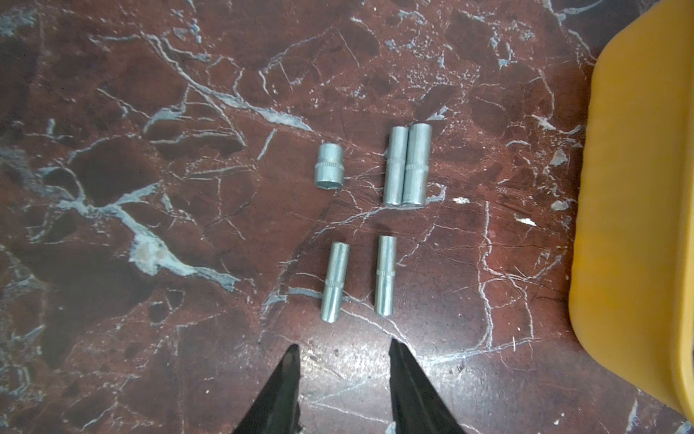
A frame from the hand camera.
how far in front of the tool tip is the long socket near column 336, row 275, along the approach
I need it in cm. 5.5
